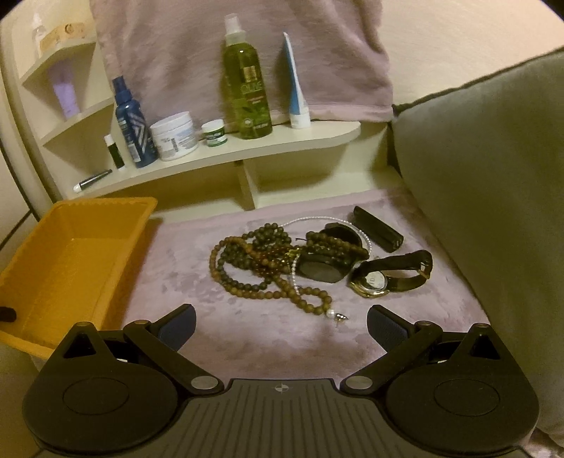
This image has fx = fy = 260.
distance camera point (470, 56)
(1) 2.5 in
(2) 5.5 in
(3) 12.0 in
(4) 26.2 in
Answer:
3
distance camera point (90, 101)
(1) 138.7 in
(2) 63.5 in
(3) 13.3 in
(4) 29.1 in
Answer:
3
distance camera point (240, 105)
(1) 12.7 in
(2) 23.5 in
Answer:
1
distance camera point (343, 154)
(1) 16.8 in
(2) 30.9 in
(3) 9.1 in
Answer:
1
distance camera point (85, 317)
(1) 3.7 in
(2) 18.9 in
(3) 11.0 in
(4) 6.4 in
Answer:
3
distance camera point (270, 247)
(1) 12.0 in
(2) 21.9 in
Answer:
1
